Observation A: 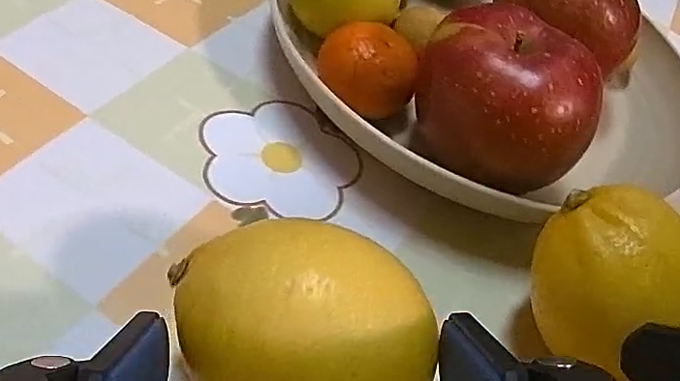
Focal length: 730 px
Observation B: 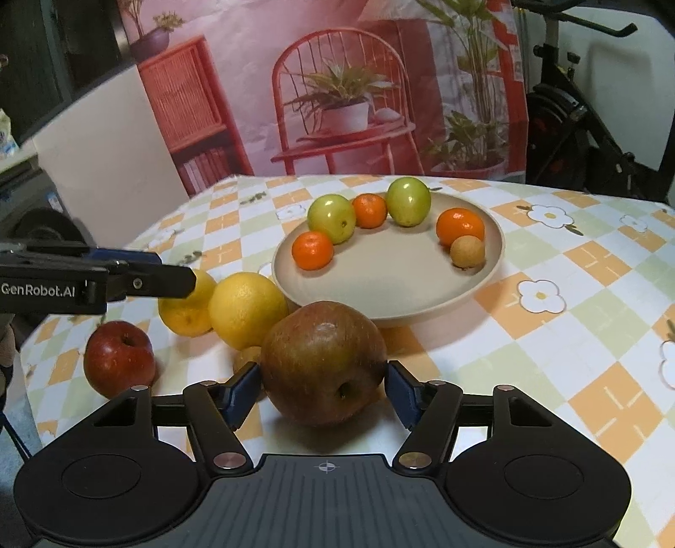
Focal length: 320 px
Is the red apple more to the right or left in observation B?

left

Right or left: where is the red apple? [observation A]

right

